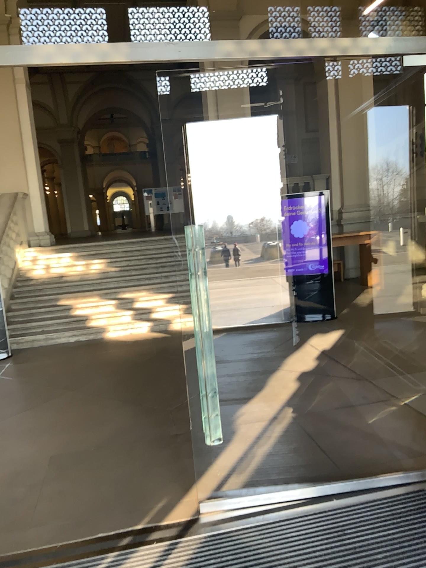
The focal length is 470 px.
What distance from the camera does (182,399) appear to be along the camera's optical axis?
4176 mm

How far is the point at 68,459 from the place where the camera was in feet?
10.6

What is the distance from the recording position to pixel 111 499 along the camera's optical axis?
107 inches

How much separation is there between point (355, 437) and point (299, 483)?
72 centimetres

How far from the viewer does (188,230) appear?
2428 millimetres

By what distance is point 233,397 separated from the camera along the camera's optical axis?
414cm

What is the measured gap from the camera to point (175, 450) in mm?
3248

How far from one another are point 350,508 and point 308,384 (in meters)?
1.80

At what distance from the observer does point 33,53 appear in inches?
81.3

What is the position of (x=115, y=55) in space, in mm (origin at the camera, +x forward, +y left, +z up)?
(2092, 427, 982)

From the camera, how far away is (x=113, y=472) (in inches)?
119

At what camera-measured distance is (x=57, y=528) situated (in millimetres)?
2496

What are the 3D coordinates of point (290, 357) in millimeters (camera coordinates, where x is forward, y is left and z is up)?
(4969, -825, -834)

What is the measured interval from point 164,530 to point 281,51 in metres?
2.43

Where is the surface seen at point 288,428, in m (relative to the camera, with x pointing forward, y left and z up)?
(3.45, -0.56, -1.10)

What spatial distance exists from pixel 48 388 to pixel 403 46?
4.16 metres

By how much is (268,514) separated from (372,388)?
193 centimetres

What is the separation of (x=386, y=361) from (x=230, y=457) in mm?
2290
